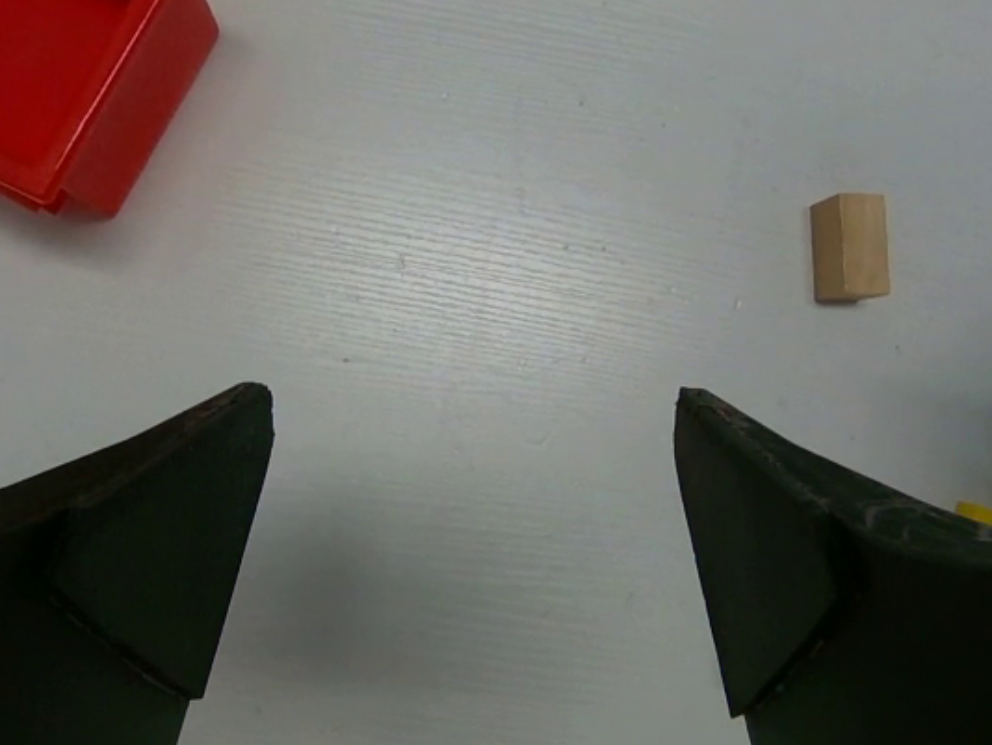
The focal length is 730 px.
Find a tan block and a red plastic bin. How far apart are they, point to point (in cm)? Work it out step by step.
Tan block: at (849, 229), depth ≈ 35.0 cm
Red plastic bin: at (65, 25), depth ≈ 32.7 cm
Gap across the image ≈ 37.6 cm
Depth gap = 35.0 − 32.7 = 2.3 cm
Total distance = √(gap across the image² + depth gap²) = √(37.6² + 2.3²) = 37.7 cm
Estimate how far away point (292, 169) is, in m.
0.338
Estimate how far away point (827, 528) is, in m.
0.079
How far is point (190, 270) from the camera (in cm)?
32.7
